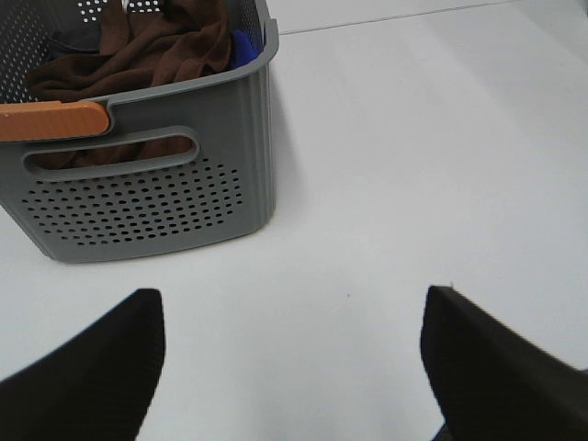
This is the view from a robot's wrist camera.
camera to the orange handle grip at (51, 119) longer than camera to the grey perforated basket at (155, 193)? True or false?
False.
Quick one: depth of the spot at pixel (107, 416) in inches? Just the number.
3.4
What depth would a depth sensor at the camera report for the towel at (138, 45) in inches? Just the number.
19.5
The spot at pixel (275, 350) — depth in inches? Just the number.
14.8
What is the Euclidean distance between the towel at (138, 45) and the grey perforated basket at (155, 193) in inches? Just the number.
8.5
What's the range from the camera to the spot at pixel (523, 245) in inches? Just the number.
17.2
